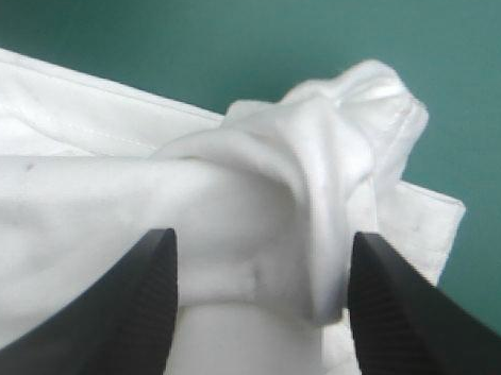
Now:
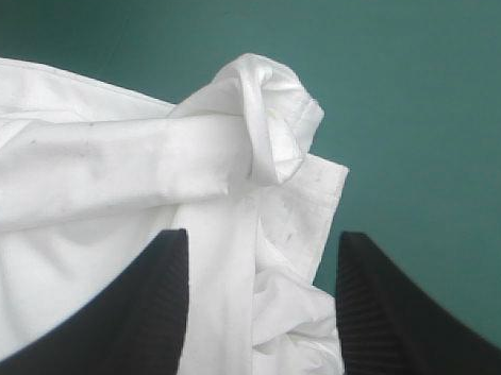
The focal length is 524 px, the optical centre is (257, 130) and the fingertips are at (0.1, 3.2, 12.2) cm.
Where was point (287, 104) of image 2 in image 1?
[377, 121]
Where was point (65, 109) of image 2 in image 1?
[6, 115]
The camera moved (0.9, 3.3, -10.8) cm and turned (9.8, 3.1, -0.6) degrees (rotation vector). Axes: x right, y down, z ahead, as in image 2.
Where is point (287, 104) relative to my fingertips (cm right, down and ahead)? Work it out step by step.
Match in image 1: (377, 121)
Lens distortion: small
With the camera's turn undone = (377, 121) rotated by (-9.8, -3.1, 0.6) degrees = (348, 212)
Shift in y = 212 − 104 = 108 px
Pixels from centre = 212 − 130 = 82 px
Depth = (focal length × move down − pixels from centre × move ahead) ÷ shift = (524 × 3.3 − 82 × (-10.8)) ÷ 108 = (1729.2 − (-885.6)) ÷ 108 = 2614.8 ÷ 108 = 24.2 cm
Right of the camera = (x − centre x) × depth ÷ focal length = (287 − 257) × 24.2 ÷ 524 = 1.4 cm
Down from the camera = (y − centre y) × depth ÷ focal length = (104 − 130) × 24.2 ÷ 524 = -1.2 cm
Offset = (right, down, depth) − fingertips = (1.4, -1.2, 24.2) − (0.1, 3.2, 12.2) = (1.3, -4.4, 12.0) cm
Would closing now pinch that exact spot? no
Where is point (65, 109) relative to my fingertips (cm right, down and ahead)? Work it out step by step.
Match in image 1: (6, 115)
Lens distortion: small
With the camera's turn undone = (6, 115) rotated by (-9.8, -3.1, 0.6) degrees = (-33, 203)
Shift in x = -33 − 65 = -98 px
Pixels from centre = -33 − 257 = -290 px
Depth = (focal length × move right − pixels from centre × move ahead) ÷ shift = (524 × 0.9 − (-290) × (-10.8)) ÷ (-98) = (471.6 − 3132) ÷ (-98) = -2660.4 ÷ (-98) = 27.1 cm
Right of the camera ≈ -9.8 cm
Down from the camera ≈ -1.0 cm
Offset = (right, down, depth) − fingertips = (-9.8, -1.0, 27.1) − (0.1, 3.2, 12.2) = (-9.9, -4.2, 14.9) cm
Would closing now pinch that exact spot? no
